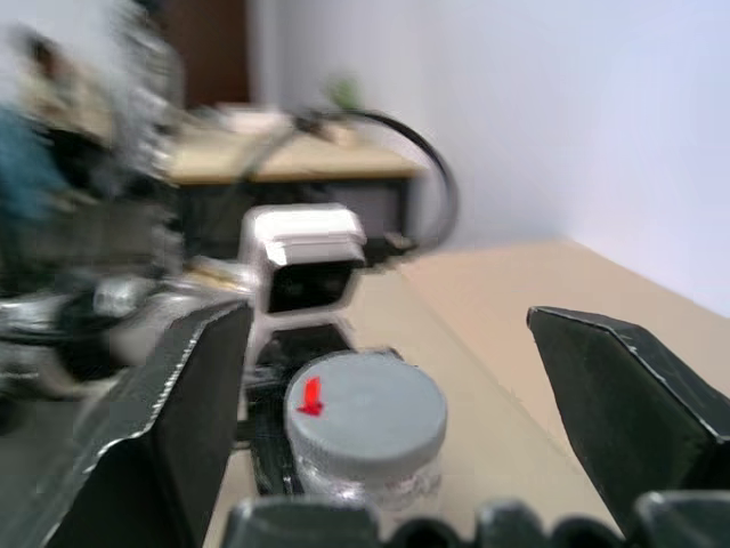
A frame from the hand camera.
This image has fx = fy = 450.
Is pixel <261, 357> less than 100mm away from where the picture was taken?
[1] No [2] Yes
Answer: 1
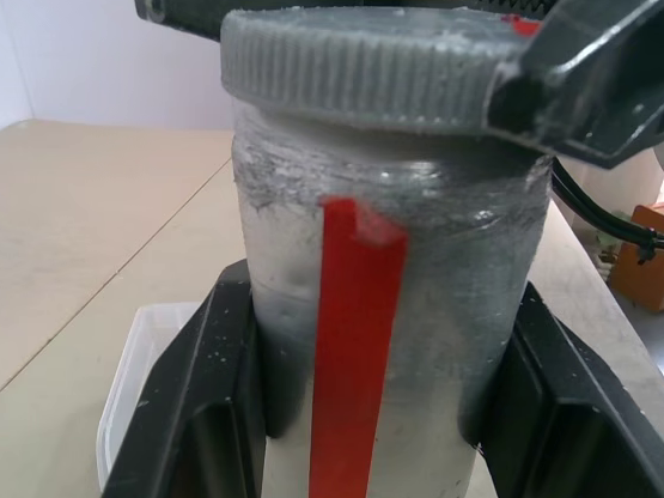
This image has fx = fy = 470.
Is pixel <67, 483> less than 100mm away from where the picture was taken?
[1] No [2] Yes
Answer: 1
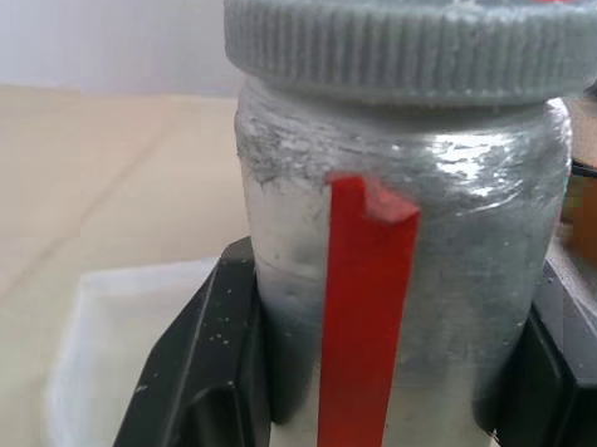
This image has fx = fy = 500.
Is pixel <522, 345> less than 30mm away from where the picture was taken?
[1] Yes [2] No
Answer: 2
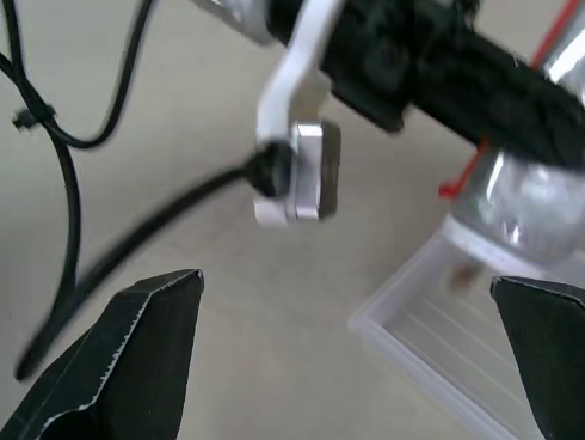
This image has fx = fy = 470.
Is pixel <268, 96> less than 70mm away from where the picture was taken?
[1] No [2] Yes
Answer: 1
